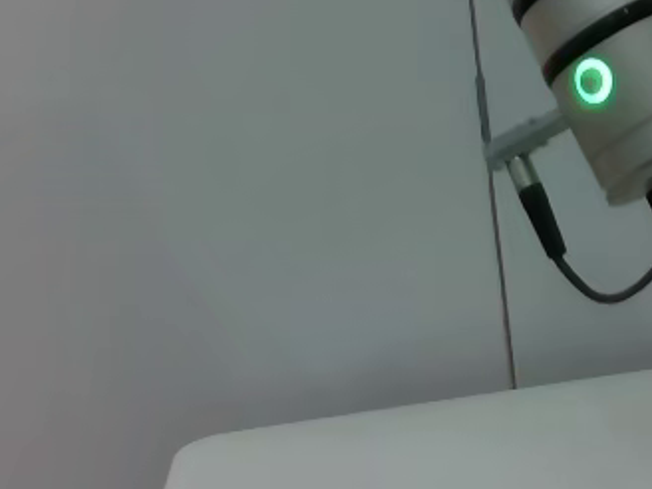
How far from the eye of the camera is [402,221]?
30.59 inches

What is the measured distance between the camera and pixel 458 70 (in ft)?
2.456

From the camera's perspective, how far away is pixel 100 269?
789 millimetres

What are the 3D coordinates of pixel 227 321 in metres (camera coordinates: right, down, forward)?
(-0.064, 0.050, 0.797)

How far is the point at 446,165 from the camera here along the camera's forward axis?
0.766 meters

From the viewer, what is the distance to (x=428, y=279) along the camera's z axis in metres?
0.788

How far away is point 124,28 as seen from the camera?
2.448 feet

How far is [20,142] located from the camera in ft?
2.518

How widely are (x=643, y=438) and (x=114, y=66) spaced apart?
0.390 metres

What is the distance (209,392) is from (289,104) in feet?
0.658

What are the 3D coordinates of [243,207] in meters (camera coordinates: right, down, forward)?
(-0.053, -0.024, 0.776)

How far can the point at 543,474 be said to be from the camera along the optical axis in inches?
26.17

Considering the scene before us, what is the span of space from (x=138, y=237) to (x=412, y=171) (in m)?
0.180

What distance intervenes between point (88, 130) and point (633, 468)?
1.268 ft

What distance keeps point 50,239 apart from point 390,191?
217 mm

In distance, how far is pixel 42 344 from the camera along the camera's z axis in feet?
2.634

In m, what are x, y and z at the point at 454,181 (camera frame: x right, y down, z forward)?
(0.082, -0.040, 0.769)

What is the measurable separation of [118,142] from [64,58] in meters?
0.059
